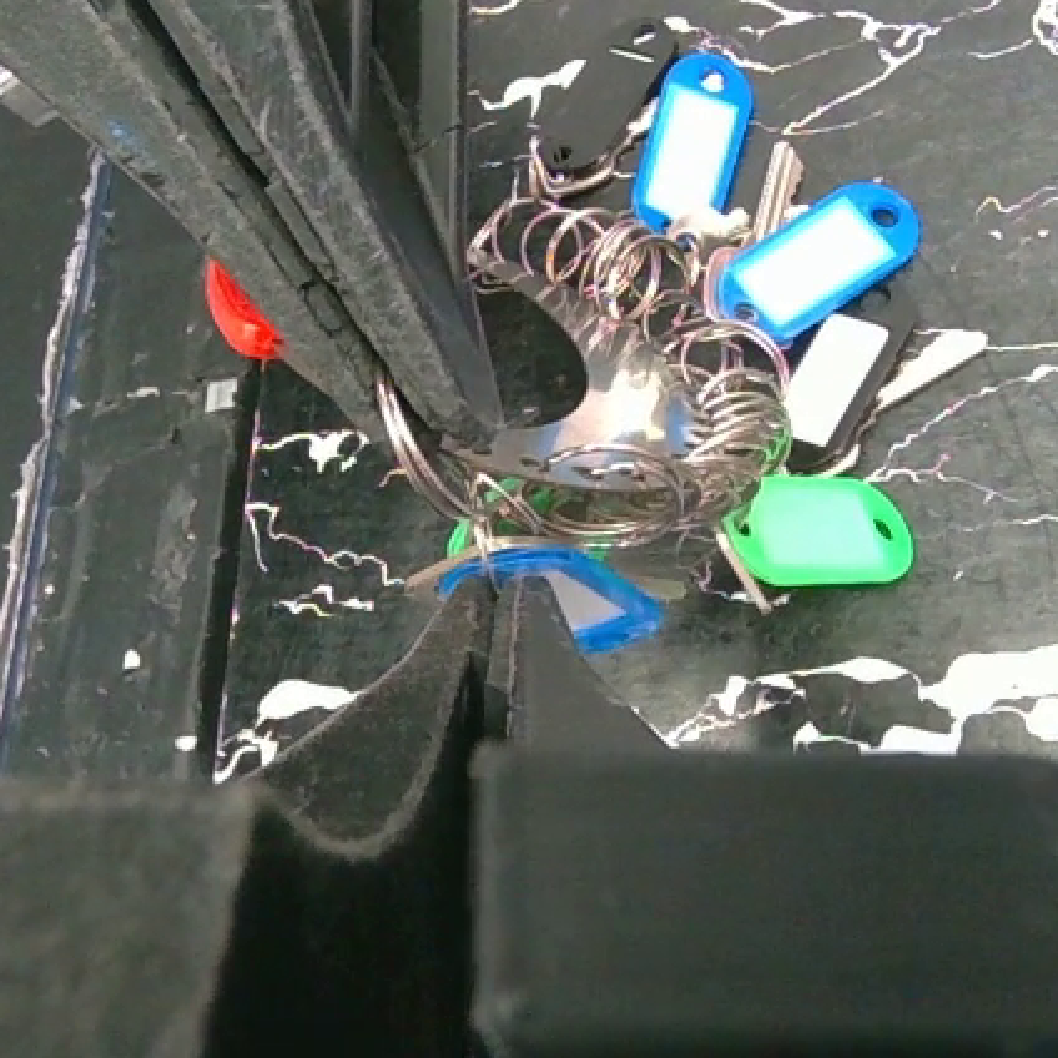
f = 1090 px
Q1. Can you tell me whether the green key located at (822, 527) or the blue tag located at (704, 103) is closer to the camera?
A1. the green key

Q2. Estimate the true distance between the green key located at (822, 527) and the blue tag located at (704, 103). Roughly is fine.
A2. 4 inches

